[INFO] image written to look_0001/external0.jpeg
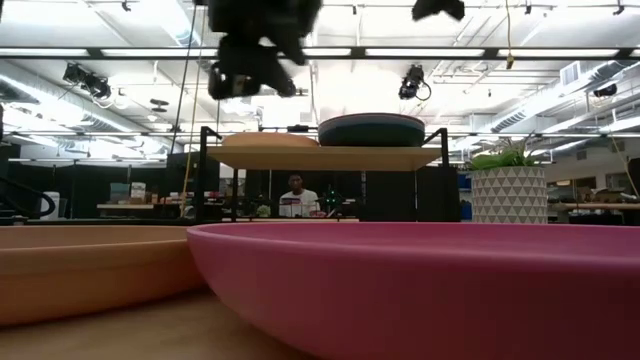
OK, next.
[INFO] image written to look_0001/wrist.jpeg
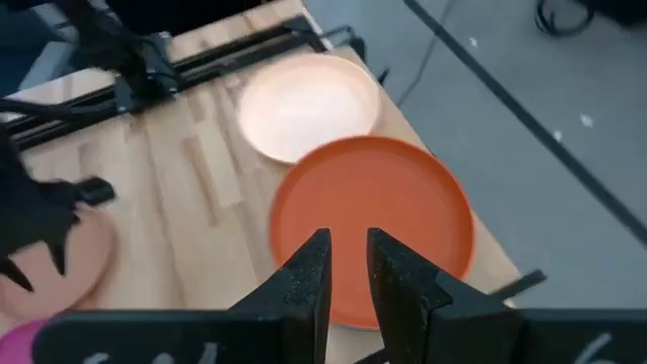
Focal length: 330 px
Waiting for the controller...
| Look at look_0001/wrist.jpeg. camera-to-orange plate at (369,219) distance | 13.0 in |
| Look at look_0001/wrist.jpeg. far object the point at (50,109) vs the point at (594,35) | the point at (594,35) |
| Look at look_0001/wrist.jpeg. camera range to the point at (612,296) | 50.5 in |
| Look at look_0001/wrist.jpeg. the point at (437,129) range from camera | 67.1 in |
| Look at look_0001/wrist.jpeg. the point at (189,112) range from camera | 26.4 in |
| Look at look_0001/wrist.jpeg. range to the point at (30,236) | 11.7 in |
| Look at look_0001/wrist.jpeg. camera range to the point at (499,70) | 73.7 in |
